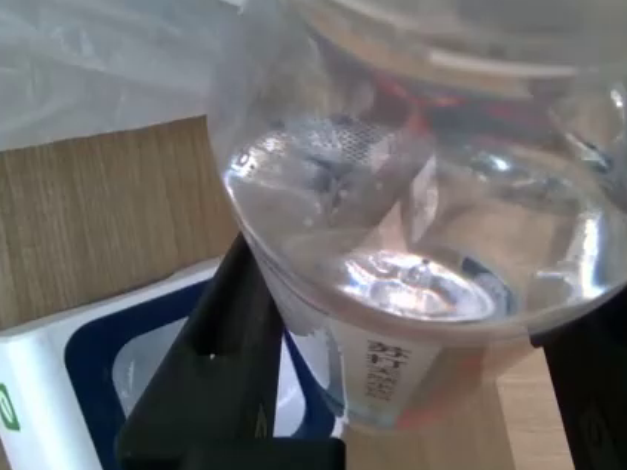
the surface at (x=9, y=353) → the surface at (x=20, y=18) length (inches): 5.1
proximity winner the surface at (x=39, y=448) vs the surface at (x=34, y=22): surface at (x=39, y=448)
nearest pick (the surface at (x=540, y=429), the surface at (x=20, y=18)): surface at (x=20, y=18)
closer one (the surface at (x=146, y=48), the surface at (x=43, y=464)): surface at (x=43, y=464)
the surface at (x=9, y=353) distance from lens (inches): 6.9
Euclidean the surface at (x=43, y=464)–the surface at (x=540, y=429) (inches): 13.9
